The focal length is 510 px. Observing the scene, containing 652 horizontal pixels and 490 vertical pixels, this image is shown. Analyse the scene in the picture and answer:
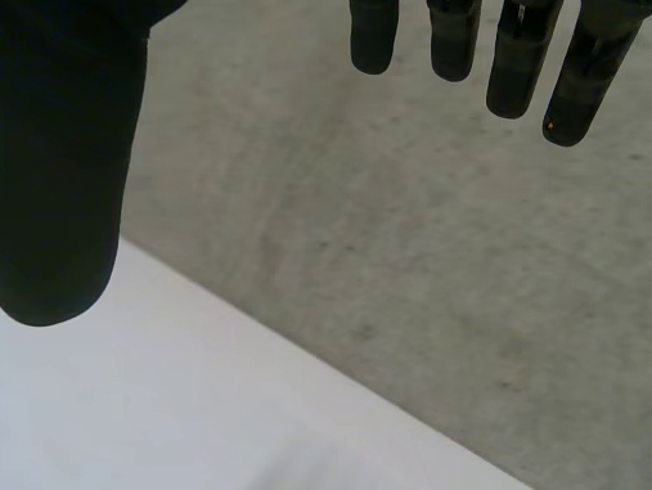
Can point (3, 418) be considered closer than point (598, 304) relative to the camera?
Yes

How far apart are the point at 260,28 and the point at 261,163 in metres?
0.19

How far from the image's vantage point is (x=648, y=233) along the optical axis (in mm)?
600

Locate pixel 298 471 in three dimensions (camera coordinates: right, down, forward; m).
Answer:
(-0.028, 0.240, 0.532)

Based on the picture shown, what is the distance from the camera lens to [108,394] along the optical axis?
52.2cm

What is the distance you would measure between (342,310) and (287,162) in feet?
0.74

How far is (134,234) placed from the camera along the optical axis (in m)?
0.82

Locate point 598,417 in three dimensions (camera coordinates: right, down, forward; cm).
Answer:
(35.9, 22.7, 63.9)

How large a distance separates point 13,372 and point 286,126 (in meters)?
0.44

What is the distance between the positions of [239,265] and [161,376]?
0.23m

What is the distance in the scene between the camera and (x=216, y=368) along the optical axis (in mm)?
626

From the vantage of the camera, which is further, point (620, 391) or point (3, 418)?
point (620, 391)

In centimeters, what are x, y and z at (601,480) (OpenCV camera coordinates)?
(36.8, 31.5, 64.6)

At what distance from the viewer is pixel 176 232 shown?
796mm

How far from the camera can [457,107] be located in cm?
65.4

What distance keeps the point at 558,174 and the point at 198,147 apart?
0.51 metres

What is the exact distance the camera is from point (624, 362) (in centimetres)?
62.3

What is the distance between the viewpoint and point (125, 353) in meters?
0.58

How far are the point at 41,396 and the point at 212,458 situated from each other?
171mm

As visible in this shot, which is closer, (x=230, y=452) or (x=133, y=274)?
(x=230, y=452)

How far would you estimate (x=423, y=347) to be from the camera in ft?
2.30
